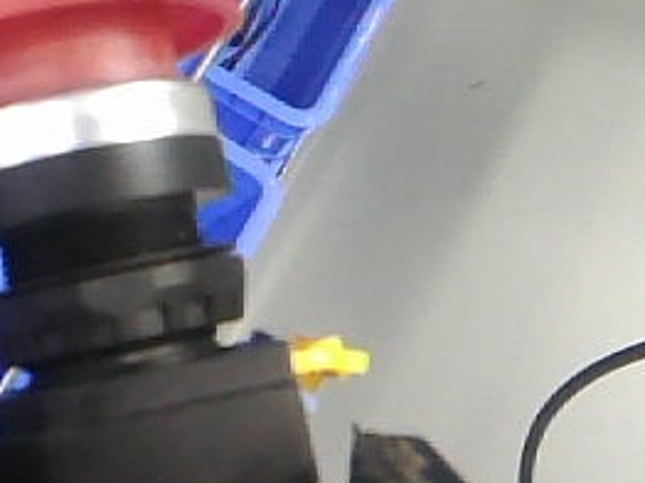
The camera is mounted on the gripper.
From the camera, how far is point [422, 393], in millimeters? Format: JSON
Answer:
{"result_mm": 1439}
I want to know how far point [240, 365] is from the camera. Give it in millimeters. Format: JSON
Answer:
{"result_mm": 113}
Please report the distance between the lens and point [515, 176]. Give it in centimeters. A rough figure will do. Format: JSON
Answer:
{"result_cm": 160}
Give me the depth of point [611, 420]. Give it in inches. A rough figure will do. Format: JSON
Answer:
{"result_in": 59}
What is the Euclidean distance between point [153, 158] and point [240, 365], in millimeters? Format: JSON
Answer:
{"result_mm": 21}
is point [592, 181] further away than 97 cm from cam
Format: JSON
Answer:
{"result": true}
